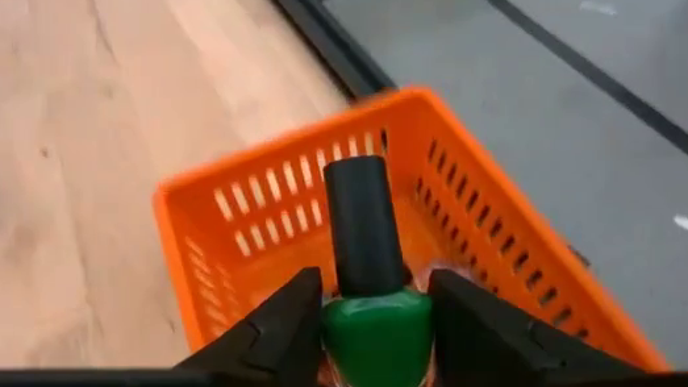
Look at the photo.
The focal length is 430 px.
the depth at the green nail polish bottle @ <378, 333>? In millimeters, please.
around 87 mm

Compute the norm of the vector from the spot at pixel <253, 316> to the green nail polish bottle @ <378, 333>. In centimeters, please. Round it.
around 3 cm

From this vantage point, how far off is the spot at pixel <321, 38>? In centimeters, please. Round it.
around 25 cm

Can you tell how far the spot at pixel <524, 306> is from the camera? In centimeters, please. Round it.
around 14 cm

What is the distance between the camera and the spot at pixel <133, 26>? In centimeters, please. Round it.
around 30 cm

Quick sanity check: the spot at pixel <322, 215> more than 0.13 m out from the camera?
yep

